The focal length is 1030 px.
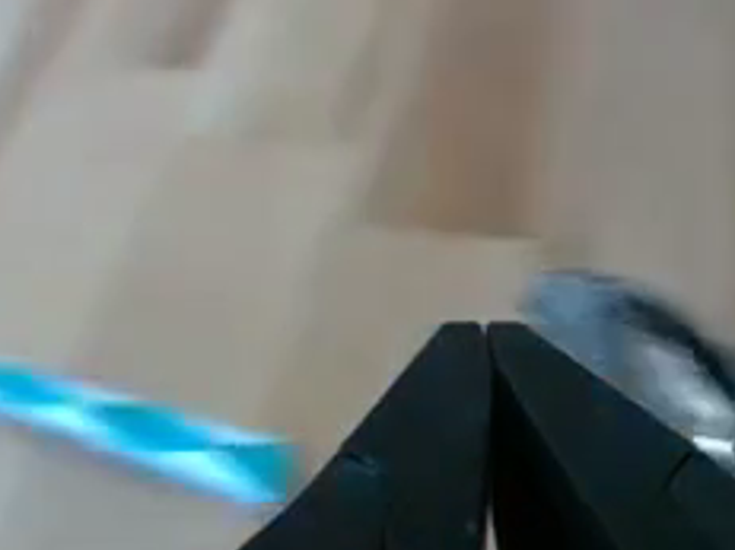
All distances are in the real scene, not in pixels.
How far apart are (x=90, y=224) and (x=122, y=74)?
51 mm

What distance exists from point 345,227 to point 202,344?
41mm

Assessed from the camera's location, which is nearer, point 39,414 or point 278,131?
point 39,414

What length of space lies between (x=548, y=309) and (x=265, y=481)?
0.062 metres

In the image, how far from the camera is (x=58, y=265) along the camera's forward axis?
0.236 metres

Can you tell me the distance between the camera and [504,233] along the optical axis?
0.734ft

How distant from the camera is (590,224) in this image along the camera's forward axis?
8.73 inches

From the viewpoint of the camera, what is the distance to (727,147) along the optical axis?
0.750 feet

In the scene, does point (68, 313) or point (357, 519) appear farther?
point (68, 313)

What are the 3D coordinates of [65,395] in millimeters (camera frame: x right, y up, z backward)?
(-59, -23, -204)

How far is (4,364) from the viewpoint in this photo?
8.74 inches

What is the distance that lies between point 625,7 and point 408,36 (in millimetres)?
56

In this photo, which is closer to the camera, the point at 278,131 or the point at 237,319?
the point at 237,319

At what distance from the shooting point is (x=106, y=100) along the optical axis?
0.267 meters

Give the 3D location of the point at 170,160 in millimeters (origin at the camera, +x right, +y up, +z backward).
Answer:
(-48, 28, -250)

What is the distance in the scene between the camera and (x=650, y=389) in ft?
0.598

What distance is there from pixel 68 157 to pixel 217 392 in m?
0.082

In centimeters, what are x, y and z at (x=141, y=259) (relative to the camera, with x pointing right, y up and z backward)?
(-5.1, 0.4, -23.4)

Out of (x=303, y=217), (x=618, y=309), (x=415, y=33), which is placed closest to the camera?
(x=618, y=309)

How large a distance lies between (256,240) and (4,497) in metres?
0.073

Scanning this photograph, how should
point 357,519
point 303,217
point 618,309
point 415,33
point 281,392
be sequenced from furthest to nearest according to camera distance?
point 415,33
point 303,217
point 281,392
point 618,309
point 357,519

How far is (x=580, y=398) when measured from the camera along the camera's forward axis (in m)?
0.085

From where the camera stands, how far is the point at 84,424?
0.201m
